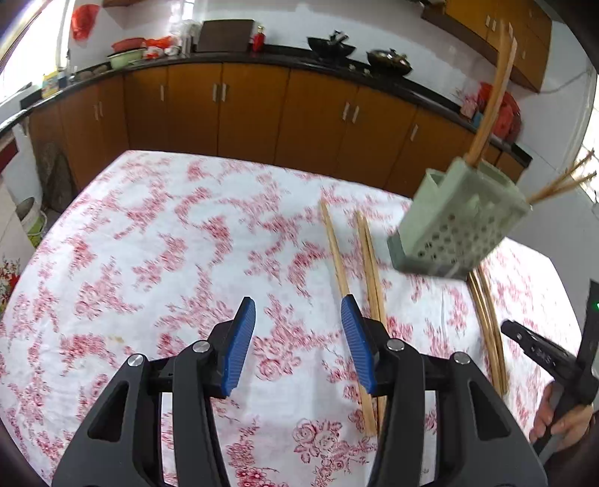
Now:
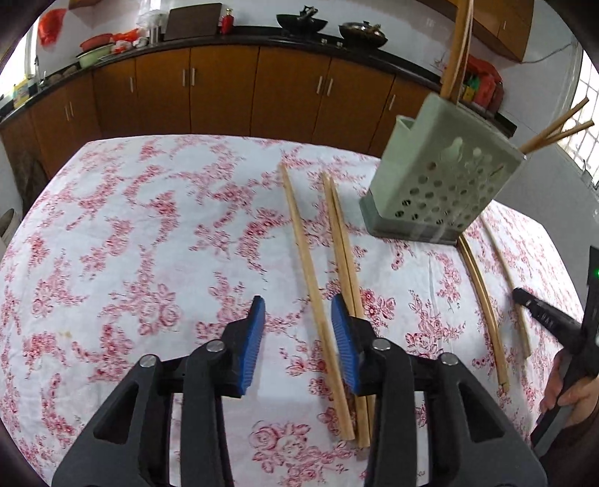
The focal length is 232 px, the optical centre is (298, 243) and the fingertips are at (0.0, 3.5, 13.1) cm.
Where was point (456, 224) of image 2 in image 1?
[468, 263]
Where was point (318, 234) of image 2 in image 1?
[354, 267]
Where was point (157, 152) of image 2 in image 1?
[204, 174]
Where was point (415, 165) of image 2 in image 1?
[438, 217]
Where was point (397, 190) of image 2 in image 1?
[421, 235]
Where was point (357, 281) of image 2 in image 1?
[384, 309]
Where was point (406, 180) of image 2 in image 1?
[430, 227]
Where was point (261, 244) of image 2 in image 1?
[307, 274]
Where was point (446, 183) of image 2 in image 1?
[462, 231]
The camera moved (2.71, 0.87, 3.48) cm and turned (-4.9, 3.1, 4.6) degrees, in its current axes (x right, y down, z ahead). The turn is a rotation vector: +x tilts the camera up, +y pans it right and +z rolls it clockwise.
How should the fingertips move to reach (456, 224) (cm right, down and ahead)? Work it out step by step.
Match in image 1: (468, 263)
Lens distortion: too large to triangulate
Estimated depth ≈ 20.7 cm
Right of the camera ≈ 17.1 cm
Down from the camera ≈ -2.1 cm
From the fingertips = (right, down, depth) - fingertips = (17.1, -2.1, 20.7) - (0.0, 3.5, 13.1) = (17.1, -5.6, 7.6) cm
Between the fingers? no
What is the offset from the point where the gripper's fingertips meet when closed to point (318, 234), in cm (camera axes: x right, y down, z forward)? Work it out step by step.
Match in image 1: (354, 267)
Lens distortion: small
Without the rotation = (354, 267) rotated by (4.9, -3.1, -4.6) degrees = (342, 243)
Shift in x = 342 - 318 = 24 px
Pixels from centre = 342 - 298 = 44 px
Depth = (focal length × move right - pixels from centre × move ahead) / shift = (232 × 2.71 - 44 × 3.48) / 24 = (628.72 - 153.12) / 24 = 475.6 / 24 = 19.8 cm
Right of the camera = (x - centre x) × depth / focal length = (318 - 298) × 19.8 / 232 = 1.7 cm
Down from the camera = (y - centre y) × depth / focal length = (234 - 243) × 19.8 / 232 = -0.8 cm
From the fingertips = (right, down, depth) - fingertips = (1.7, -0.8, 19.8) - (0.0, 3.5, 13.1) = (1.7, -4.3, 6.7) cm
Between the fingers? no
